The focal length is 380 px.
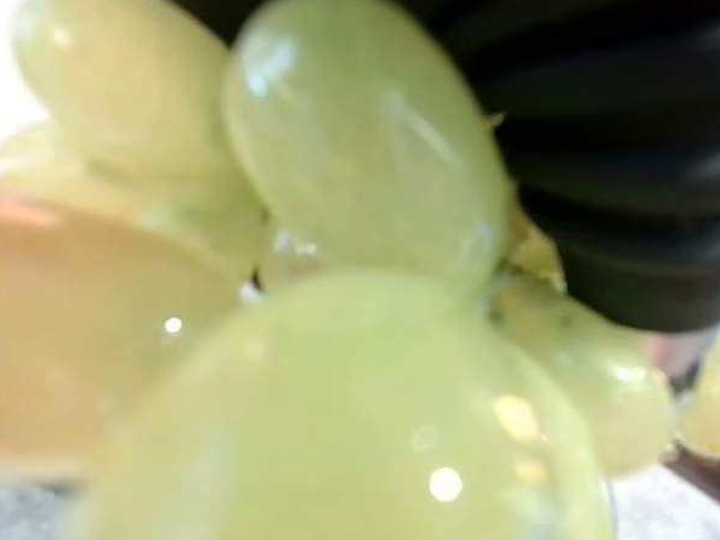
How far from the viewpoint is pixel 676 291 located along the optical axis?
61 mm

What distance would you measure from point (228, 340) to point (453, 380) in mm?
52

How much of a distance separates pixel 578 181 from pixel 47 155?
9.7 cm

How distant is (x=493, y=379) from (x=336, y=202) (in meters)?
0.051

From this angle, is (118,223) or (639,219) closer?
(639,219)

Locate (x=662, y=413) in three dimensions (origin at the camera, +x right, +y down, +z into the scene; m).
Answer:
(0.052, 0.025, 0.063)

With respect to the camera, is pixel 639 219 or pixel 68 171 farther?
pixel 68 171

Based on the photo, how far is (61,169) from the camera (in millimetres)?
78

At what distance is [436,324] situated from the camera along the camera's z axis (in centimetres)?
7.4

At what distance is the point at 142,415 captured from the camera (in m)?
0.067

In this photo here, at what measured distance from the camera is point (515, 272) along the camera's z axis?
86mm

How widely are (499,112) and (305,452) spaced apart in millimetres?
85

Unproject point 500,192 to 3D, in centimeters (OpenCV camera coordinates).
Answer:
(2.9, -1.6, 7.8)

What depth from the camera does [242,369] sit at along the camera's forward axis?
3.37 inches

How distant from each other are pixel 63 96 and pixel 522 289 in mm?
96

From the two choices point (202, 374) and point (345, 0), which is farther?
point (202, 374)

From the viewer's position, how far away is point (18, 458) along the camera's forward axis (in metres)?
0.062

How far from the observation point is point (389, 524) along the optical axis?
0.304 ft

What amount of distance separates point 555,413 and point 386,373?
0.042 m

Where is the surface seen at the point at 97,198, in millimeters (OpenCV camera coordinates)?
(-53, -14, 81)

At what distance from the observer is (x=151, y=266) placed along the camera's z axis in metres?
0.081
